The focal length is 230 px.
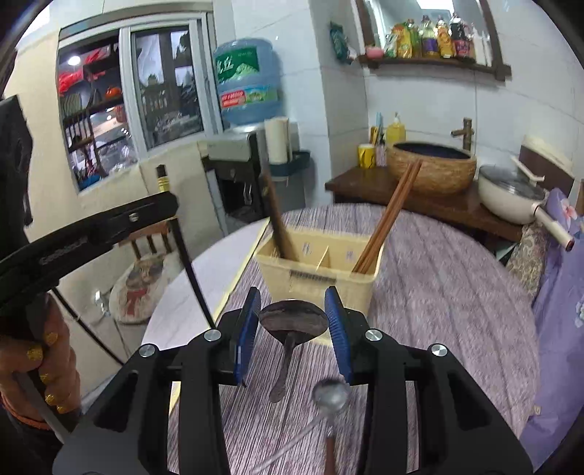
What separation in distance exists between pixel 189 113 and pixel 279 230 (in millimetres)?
970

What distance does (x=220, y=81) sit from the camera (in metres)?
0.717

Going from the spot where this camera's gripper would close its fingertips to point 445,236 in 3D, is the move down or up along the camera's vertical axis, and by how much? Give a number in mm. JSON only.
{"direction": "up", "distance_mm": 34}

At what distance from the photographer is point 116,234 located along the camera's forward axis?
3.24 inches

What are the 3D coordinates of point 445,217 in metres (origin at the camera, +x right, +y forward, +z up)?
(0.489, 0.599, 0.060)

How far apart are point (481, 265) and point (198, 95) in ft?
4.080

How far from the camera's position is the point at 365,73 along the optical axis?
90.2cm

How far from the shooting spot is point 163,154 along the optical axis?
81.5cm

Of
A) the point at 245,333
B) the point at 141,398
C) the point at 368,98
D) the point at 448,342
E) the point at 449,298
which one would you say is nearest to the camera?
the point at 141,398

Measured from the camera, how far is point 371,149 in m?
0.970

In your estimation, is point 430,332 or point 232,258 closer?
point 430,332

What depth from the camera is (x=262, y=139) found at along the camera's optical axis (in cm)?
78.3

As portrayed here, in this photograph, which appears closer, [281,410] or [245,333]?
[245,333]

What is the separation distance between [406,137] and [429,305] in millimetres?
940

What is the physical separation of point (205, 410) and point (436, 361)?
68mm

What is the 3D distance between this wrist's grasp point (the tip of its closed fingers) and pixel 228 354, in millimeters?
67

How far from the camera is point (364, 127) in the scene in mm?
1027

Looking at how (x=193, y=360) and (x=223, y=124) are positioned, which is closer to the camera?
(x=193, y=360)

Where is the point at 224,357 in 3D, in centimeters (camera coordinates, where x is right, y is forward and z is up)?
(-2.3, 6.6, -4.1)

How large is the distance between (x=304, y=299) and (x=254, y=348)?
0.424 ft

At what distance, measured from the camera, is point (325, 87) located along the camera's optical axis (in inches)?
29.17

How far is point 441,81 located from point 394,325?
1060 millimetres

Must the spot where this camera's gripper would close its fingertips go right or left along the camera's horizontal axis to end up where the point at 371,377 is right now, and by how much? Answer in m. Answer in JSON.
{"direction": "right", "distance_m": 0.023}

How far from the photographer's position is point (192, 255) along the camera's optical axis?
1047 mm

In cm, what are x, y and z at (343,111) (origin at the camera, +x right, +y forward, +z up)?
(22.3, 86.5, 54.8)

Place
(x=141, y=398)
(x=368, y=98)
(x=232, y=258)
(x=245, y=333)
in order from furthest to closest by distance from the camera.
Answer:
1. (x=368, y=98)
2. (x=232, y=258)
3. (x=245, y=333)
4. (x=141, y=398)

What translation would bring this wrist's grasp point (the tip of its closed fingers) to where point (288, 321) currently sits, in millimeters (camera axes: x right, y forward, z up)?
(-4, 1, -15)
